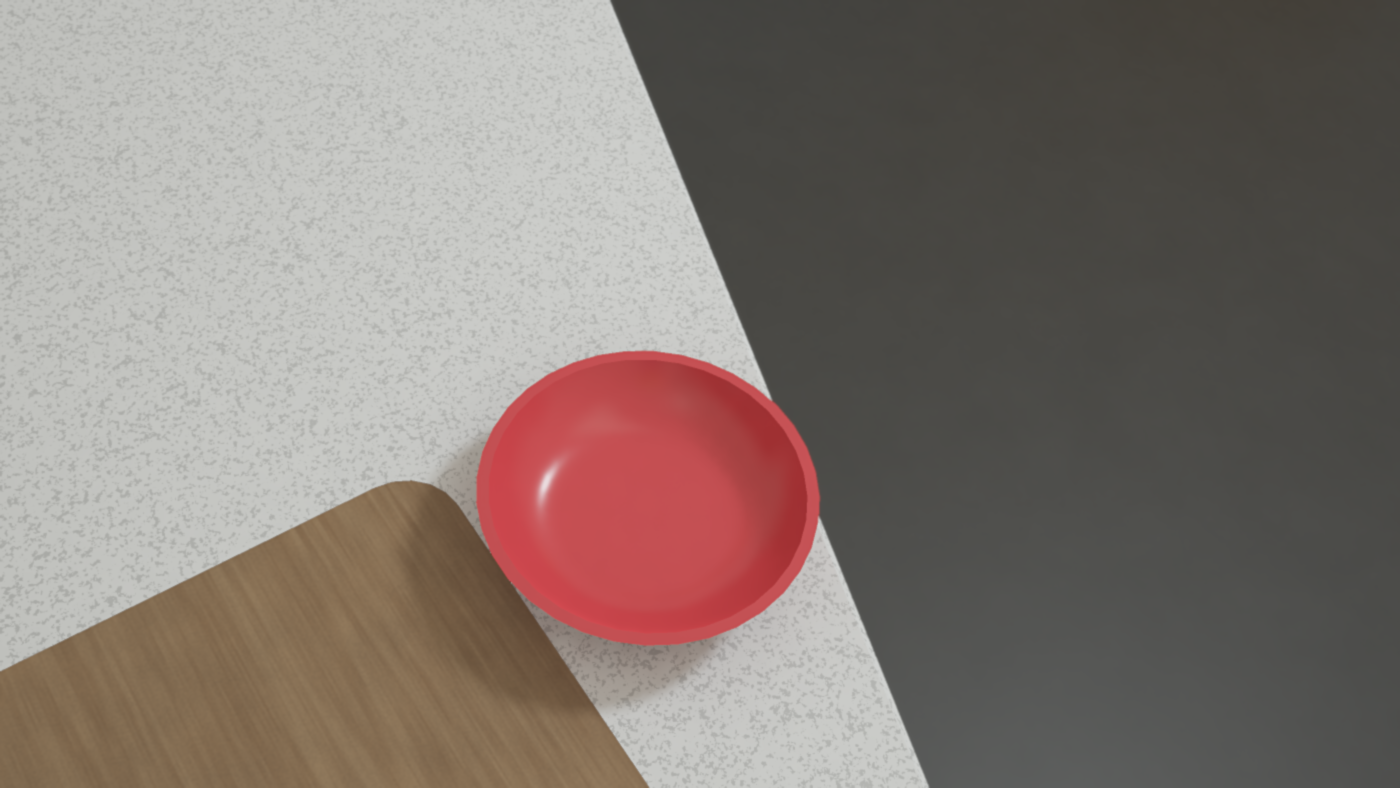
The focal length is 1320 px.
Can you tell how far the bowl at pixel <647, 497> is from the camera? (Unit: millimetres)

339

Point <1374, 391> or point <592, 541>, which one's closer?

point <592, 541>

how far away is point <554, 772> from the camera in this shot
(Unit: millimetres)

298

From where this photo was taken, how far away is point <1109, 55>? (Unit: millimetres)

1524

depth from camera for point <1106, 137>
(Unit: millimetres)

1440

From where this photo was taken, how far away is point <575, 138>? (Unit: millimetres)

418

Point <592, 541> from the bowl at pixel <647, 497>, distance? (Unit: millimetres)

19

